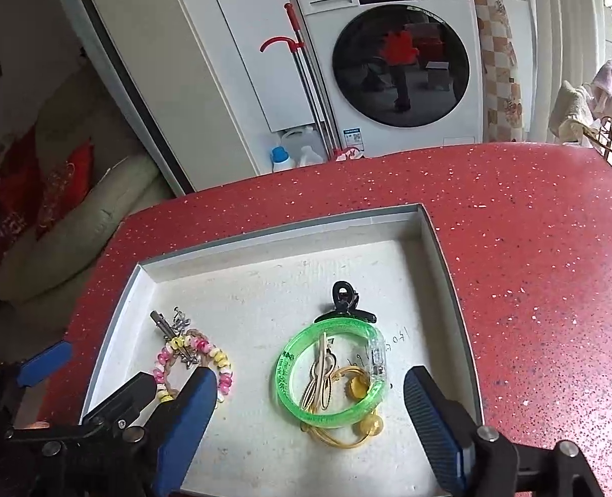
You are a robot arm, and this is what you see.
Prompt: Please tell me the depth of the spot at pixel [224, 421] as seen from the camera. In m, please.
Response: about 0.188m

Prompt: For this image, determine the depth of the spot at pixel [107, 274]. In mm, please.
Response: about 387mm

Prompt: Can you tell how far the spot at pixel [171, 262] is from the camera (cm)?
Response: about 29.8cm

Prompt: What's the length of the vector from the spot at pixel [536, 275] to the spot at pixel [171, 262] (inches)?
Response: about 13.4in

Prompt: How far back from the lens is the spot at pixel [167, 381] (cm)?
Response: about 22.1cm

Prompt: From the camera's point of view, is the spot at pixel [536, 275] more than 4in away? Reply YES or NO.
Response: YES

